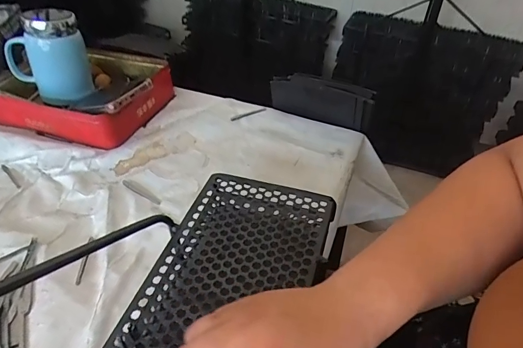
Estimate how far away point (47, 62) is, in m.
0.595
